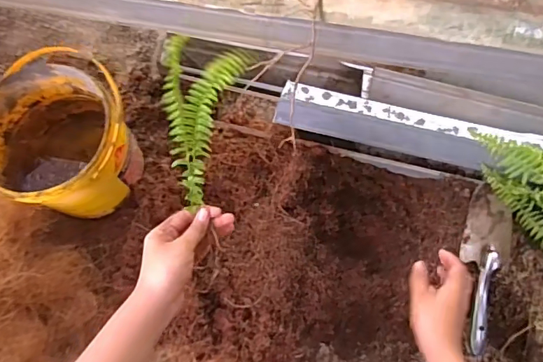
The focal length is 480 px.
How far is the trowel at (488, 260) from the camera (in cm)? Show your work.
Opposite edges: (502, 202), (469, 353)
Actual size ≈ 22.7 cm
Size in pixels = √((502 − 469)² + (353 − 202)²) = 155 px
Depth = focal length × actual size / size in pixels = 480 × 22.7 / 155 = 70.3 cm
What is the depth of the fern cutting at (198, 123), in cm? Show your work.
Opposite edges: (243, 53), (187, 208)
Actual size ≈ 19.1 cm
Size in pixels = √((243 − 187)² + (208 − 53)²) = 165 px
Depth = focal length × actual size / size in pixels = 480 × 19.1 / 165 = 55.6 cm
